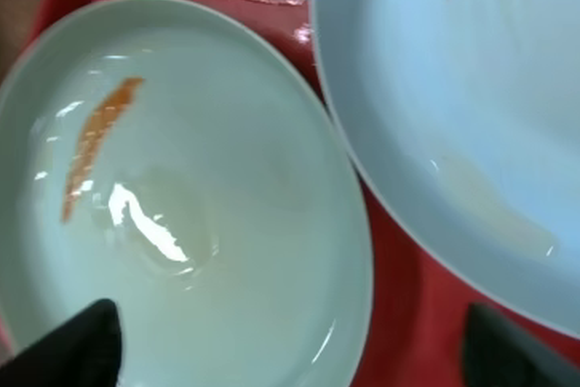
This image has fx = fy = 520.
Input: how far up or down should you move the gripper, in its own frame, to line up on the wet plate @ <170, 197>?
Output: Down 4.3 cm.
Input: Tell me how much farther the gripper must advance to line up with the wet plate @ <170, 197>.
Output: 11.4 cm.
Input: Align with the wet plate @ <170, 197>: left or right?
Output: Left.
